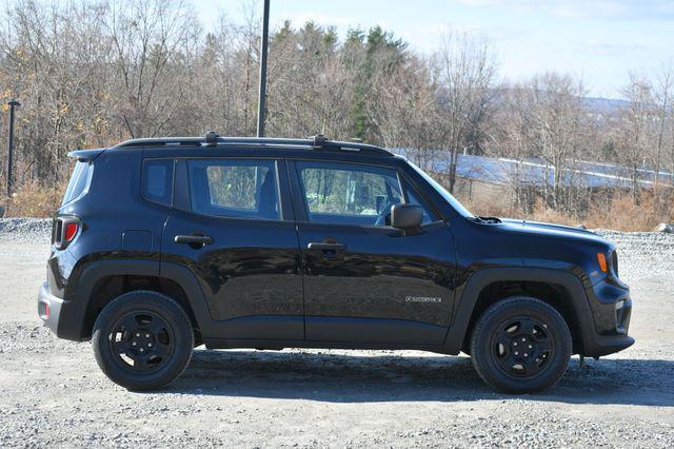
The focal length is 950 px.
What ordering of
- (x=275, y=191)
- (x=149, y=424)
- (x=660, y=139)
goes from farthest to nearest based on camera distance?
(x=660, y=139)
(x=275, y=191)
(x=149, y=424)

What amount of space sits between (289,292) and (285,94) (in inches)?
1475

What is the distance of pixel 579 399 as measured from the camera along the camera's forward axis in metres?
6.95

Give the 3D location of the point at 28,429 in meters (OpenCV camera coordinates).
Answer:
(-1.88, 1.25, 5.82)

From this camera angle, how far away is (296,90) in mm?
44469

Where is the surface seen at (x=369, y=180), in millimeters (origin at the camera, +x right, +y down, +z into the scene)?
(241, -328, 7133)

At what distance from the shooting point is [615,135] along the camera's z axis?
51375 millimetres

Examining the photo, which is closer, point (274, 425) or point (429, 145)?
point (274, 425)

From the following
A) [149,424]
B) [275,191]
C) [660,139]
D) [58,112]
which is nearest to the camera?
[149,424]

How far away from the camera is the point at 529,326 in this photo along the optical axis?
7.00 meters

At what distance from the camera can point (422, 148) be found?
5041 cm

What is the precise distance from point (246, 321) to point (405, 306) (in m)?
1.16

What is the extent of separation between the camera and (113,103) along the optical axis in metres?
34.9

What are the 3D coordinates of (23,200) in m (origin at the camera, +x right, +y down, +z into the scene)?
(-7.60, -0.57, 23.08)

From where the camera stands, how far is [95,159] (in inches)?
282

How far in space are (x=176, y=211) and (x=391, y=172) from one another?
1624 millimetres

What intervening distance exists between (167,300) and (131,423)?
1154mm

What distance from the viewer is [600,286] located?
7.08m

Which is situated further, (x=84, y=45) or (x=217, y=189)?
(x=84, y=45)

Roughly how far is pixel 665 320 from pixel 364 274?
18.8 ft

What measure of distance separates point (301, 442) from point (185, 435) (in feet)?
2.30

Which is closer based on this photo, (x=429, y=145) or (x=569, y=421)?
(x=569, y=421)

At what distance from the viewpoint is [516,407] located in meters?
6.55
